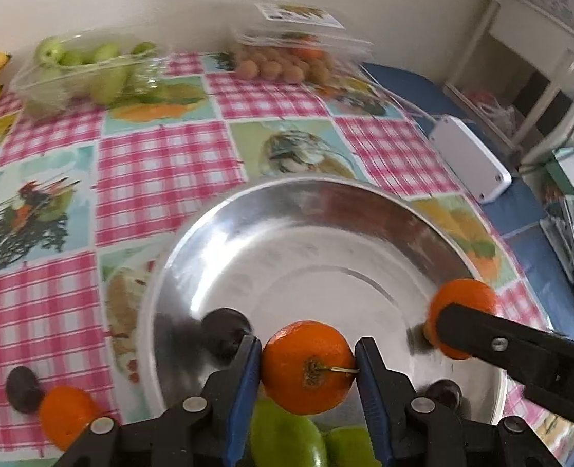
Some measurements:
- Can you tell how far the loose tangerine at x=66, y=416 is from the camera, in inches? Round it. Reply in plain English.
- From where the picture was taken, the loose tangerine at x=66, y=416 is about 4 in away.
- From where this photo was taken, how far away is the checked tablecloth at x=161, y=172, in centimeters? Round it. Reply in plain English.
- The checked tablecloth at x=161, y=172 has a depth from the camera of 24 cm.
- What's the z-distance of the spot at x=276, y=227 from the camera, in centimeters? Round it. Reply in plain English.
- The z-distance from the camera to the spot at x=276, y=227 is 22 cm.
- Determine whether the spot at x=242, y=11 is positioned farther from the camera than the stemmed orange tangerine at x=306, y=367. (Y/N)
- Y
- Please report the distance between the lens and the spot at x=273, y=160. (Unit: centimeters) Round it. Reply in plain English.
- The z-distance from the camera to the spot at x=273, y=160 is 28 cm.
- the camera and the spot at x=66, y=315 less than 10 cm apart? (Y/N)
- N
